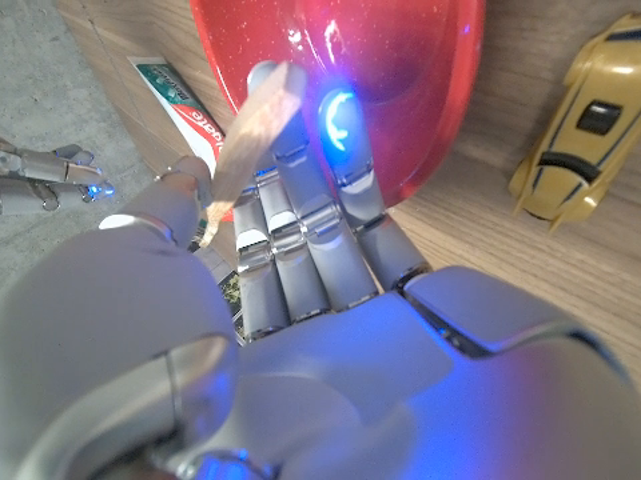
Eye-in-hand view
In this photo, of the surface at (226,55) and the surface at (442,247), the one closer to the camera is the surface at (226,55).
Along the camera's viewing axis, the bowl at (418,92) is 15.1 centimeters out.
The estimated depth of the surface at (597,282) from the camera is 15.5 centimeters.
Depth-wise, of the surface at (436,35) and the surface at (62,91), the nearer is the surface at (436,35).
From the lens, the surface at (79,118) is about 70.9 centimeters away.
